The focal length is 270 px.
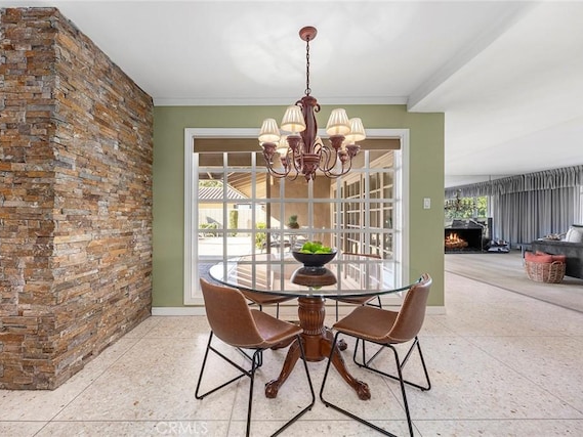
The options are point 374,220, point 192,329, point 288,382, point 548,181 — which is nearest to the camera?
point 288,382

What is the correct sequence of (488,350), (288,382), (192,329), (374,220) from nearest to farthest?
(288,382)
(488,350)
(192,329)
(374,220)

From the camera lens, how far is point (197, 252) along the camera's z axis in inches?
118

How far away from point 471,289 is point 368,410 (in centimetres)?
331

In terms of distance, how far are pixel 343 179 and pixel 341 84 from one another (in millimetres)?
1041

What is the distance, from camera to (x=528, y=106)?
305 cm

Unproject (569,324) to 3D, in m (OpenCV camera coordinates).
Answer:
(2.69, 1.04, 2.63)

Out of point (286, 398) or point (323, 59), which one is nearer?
point (286, 398)

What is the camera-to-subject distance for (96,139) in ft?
6.53

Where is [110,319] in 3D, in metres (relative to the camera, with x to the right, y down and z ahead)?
(-1.46, 0.82, 2.14)

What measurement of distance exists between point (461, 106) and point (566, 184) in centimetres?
643

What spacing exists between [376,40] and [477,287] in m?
3.83

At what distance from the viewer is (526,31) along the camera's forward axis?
1.75m

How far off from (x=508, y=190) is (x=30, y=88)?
35.2 feet

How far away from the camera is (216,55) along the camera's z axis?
215 cm

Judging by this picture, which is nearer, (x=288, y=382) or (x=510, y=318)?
(x=288, y=382)

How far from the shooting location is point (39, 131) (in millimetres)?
1633

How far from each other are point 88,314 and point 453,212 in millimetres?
10651

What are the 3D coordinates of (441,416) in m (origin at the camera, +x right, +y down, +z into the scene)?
(0.80, 1.06, 1.45)

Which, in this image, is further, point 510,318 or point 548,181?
point 548,181

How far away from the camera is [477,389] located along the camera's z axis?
1.67 m

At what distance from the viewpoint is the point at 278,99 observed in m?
2.88

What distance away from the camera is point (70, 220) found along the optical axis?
174 cm
